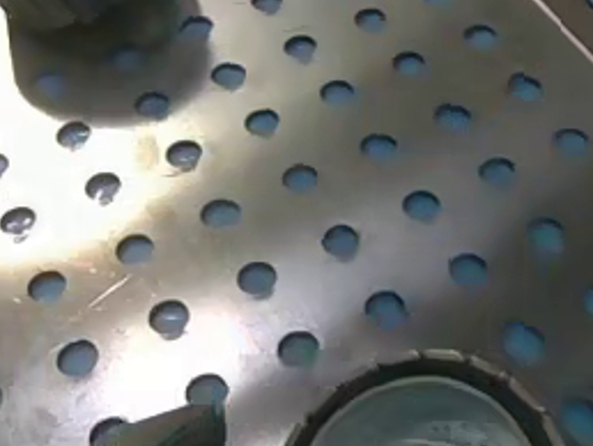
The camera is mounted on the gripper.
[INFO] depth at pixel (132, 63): 17 cm
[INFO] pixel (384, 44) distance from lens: 17 cm
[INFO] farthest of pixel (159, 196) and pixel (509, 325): pixel (159, 196)
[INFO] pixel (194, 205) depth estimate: 15 cm
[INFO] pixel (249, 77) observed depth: 17 cm
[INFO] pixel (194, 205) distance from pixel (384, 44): 5 cm
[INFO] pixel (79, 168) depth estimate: 16 cm
